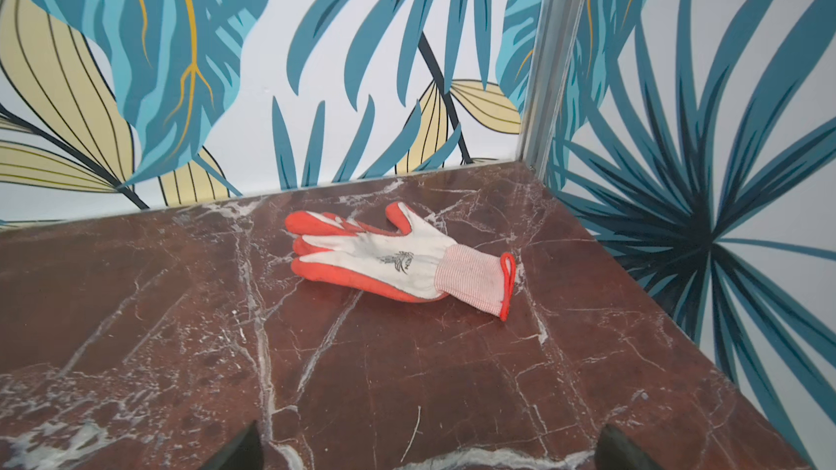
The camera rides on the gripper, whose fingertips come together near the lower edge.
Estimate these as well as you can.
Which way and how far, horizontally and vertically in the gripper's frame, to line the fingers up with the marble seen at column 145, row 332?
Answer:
Left: 232 millimetres; down: 89 millimetres.
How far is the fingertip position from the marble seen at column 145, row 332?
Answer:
Approximately 292 millimetres.
